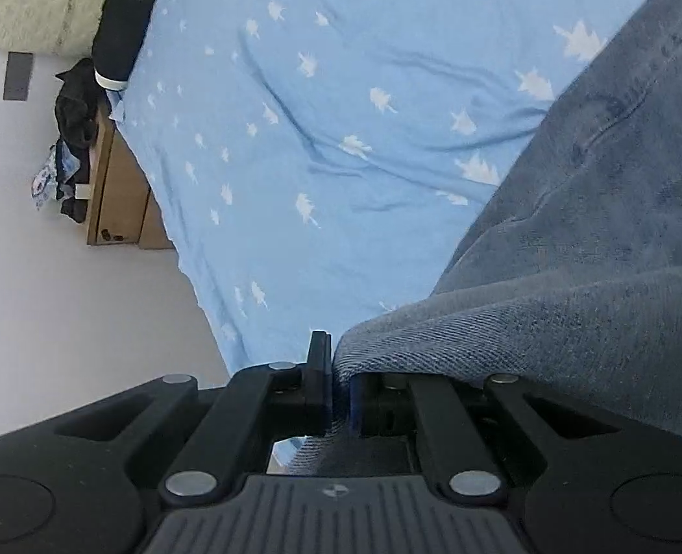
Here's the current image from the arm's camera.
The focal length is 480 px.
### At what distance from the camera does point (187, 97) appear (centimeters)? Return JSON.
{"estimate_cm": 74.8}

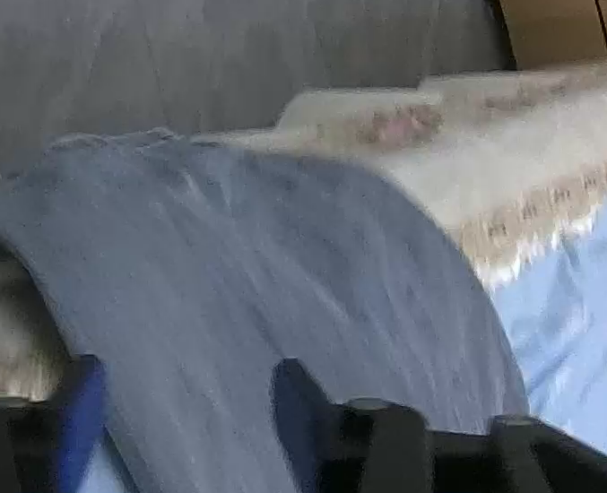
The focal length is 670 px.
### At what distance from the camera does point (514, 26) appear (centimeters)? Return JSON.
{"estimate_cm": 137.4}

